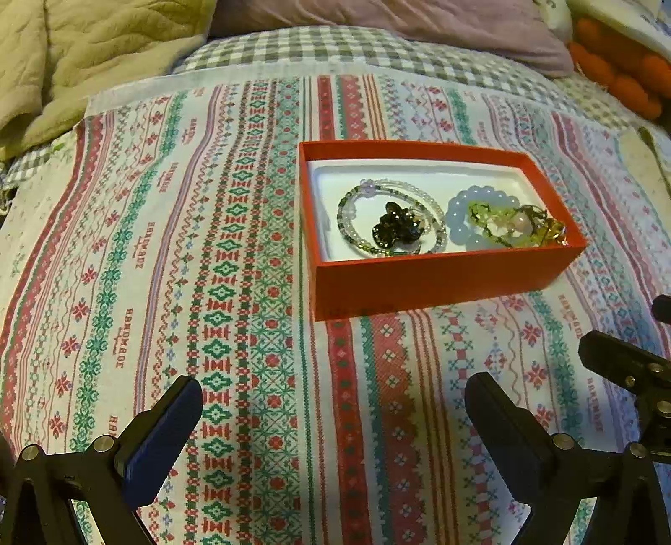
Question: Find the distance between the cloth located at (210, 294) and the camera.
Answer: ~185 mm.

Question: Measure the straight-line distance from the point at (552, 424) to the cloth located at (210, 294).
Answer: ~248 mm.

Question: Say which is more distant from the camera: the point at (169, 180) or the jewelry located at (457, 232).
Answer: The point at (169, 180).

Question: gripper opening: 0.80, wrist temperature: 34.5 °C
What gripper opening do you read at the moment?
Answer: My gripper opening reads 0.80.

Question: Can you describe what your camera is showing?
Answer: An open orange-red box with beaded bracelets inside sits on a colorful striped, patterned cloth, with folded fabric and cushions behind it and black gripper fingers in front.

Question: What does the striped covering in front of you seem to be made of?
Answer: Woven or printed fabric

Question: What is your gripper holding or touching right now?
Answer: My gripper isn't holding anything; its fingers are open over the patterned cloth.

